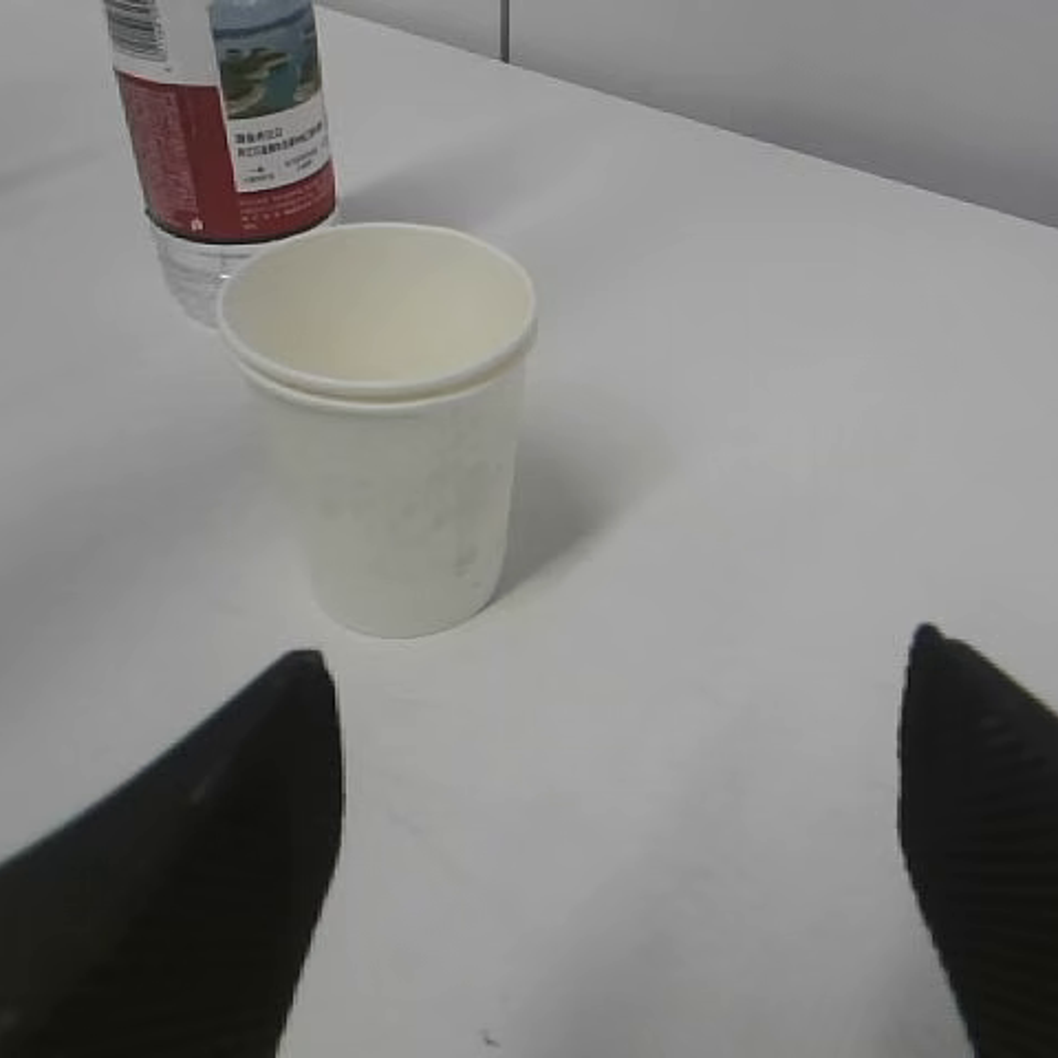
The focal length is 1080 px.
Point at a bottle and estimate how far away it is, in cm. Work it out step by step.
Position in the image: (219, 76)
Edge pixels: (137, 166), (327, 134)
Apparent size = √((327 − 137)² + (166 − 134)²) = 193 px
Actual size ≈ 6.1 cm
Distance = focal length × actual size ÷ apparent size = 1080 × 6.1 ÷ 193 = 34.1 cm
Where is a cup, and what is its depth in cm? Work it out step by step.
Position in the image: (380, 340)
Edge pixels: (347, 225), (483, 605)
Apparent size = √((483 − 347)² + (605 − 225)²) = 404 px
Actual size ≈ 10.6 cm
Distance = focal length × actual size ÷ apparent size = 1080 × 10.6 ÷ 404 = 28.3 cm
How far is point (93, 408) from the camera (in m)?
0.36
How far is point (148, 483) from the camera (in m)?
0.33
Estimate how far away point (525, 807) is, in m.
0.25
